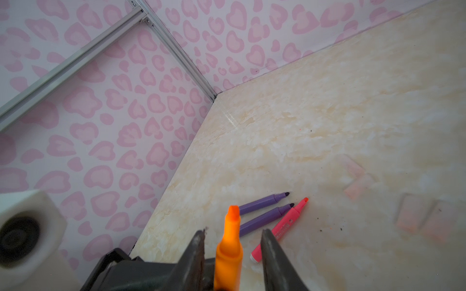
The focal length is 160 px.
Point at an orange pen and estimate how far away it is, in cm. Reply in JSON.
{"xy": [228, 256], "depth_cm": 8.5}
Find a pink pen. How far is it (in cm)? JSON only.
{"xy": [293, 214], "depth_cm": 24.7}
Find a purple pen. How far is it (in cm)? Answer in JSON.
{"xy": [277, 212], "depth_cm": 26.4}
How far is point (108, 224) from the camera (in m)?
0.510
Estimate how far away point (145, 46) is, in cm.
61.7
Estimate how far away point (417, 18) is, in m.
0.331
